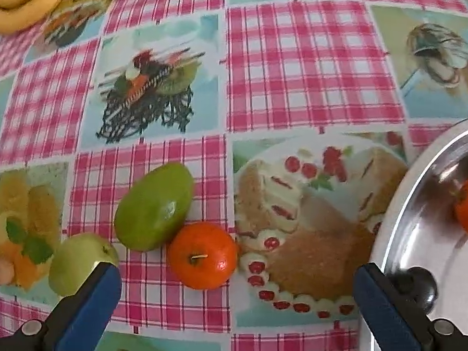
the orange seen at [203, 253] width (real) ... 3.5 centimeters
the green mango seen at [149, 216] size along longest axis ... 5.6 centimeters
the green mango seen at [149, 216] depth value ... 15.2 centimeters
